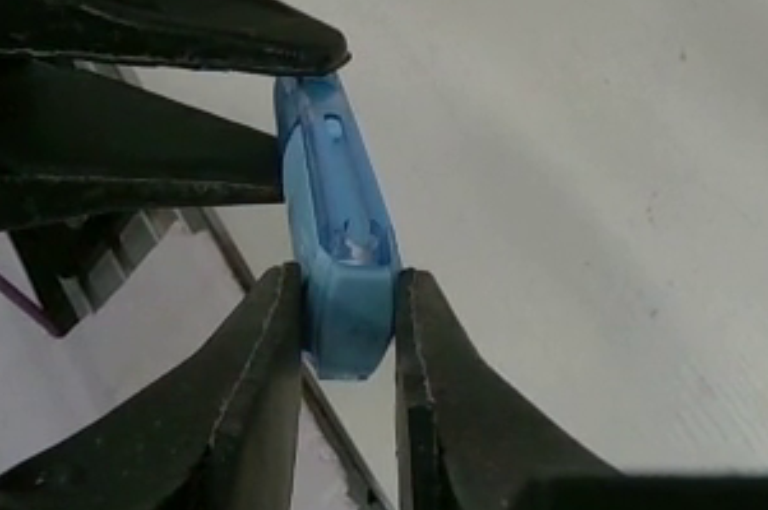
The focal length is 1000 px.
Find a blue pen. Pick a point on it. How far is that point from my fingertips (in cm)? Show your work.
Where the fingertips would meet: pixel (354, 289), depth ≈ 14.9 cm
Blue pen: pixel (340, 228), depth ≈ 14.7 cm
Forward = object depth − fingertip depth = 14.7 − 14.9 = -0.2 cm
Right of the fingertips ≈ -0.2 cm
Down from the fingertips ≈ -0.9 cm
Straight-line distance = √(forward² + right² + down²) = √((-0.2)² + (-0.2)² + (-0.9)²) = 0.9 cm
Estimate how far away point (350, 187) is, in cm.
15.7
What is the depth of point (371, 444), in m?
0.41
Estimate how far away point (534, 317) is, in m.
0.37
